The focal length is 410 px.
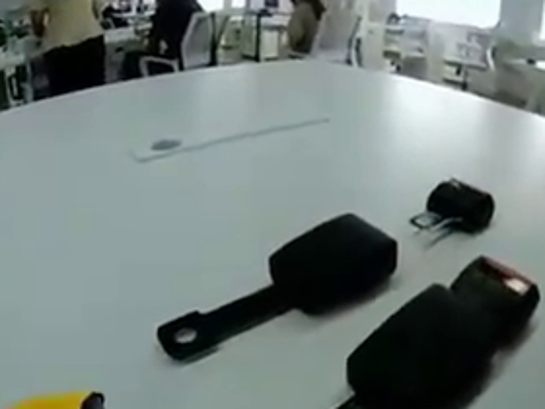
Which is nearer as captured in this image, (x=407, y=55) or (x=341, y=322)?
(x=341, y=322)

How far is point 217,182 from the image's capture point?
1.317ft

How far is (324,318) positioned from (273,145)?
29.8cm

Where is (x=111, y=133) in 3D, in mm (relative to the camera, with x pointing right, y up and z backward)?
(-235, 101, -558)

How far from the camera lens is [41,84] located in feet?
6.859

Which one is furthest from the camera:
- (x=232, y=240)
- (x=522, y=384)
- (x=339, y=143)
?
(x=339, y=143)

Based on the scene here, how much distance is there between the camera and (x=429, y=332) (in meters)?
0.175

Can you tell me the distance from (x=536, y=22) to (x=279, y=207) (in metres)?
4.590

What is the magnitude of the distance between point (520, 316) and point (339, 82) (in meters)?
0.749

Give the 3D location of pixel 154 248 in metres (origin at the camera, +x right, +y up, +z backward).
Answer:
(-0.088, -0.032, -0.296)

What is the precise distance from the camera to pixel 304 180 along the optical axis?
1.325 ft

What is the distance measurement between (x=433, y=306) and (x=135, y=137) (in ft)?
1.505

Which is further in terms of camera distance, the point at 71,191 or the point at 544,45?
the point at 544,45

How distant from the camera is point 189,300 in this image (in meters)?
0.246

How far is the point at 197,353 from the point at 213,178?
0.227 m

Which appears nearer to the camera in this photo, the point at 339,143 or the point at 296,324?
the point at 296,324

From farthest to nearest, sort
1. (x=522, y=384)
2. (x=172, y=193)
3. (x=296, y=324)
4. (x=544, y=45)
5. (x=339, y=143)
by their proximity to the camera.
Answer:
(x=544, y=45), (x=339, y=143), (x=172, y=193), (x=296, y=324), (x=522, y=384)

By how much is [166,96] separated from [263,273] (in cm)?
57.9

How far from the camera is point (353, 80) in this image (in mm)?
887

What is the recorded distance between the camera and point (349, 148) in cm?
48.3

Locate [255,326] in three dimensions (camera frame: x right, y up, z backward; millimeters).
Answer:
(-10, -69, -226)

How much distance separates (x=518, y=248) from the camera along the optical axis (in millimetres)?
285

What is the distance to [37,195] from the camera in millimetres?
376
